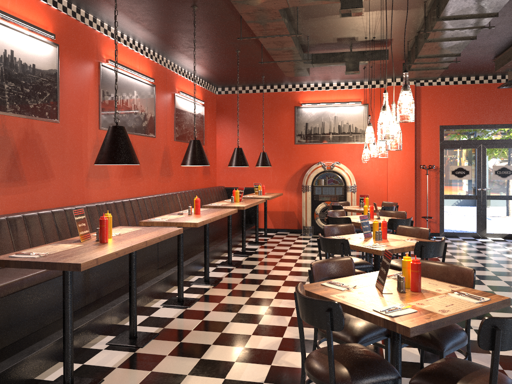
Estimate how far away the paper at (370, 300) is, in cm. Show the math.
Endpoints: (332, 295), (396, 305)
True size ~ 39.7 cm
Apparent size = sqrt((396 - 332)**2 + (305 - 295)**2) = 65 px
Focal length ~ 440 px
Depth = focal length * true size / apparent size = 440 * 39.7 / 65 = 268.7 cm
